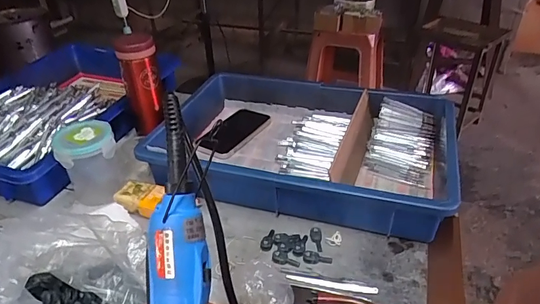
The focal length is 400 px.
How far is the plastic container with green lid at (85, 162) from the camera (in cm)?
58.3
